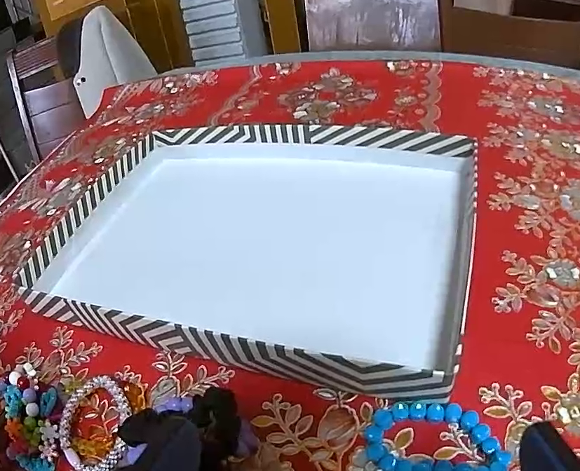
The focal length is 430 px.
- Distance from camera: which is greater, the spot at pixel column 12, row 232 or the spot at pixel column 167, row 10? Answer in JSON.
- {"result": "spot at pixel column 167, row 10"}
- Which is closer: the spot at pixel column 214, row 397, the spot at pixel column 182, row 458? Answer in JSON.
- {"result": "spot at pixel column 182, row 458"}
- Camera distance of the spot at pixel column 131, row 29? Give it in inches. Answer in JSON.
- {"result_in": 45.5}
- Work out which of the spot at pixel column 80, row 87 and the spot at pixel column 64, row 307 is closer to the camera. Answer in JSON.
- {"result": "spot at pixel column 64, row 307"}
